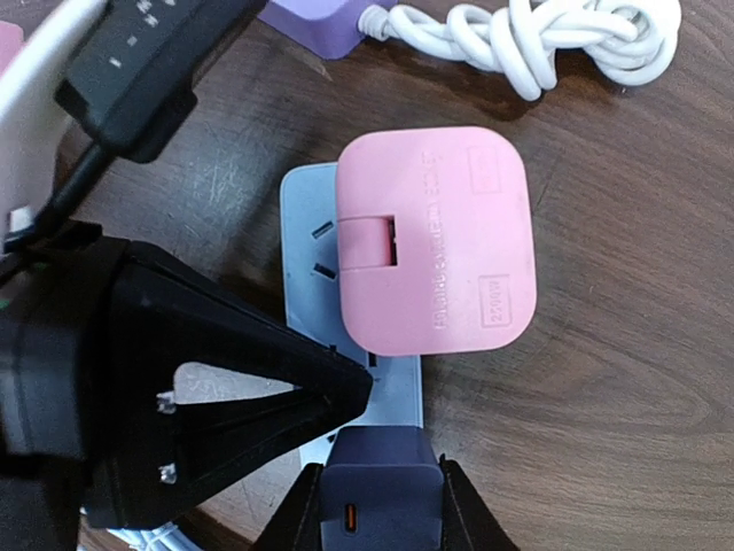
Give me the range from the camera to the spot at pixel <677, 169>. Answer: 13.6 centimeters
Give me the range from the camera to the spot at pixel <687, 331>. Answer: 13.5 centimeters
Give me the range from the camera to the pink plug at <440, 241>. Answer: 10.6 centimeters
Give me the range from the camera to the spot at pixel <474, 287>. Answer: 10.5 centimeters
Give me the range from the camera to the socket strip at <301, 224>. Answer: 12.7 centimeters
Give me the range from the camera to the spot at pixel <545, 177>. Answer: 14.4 centimeters
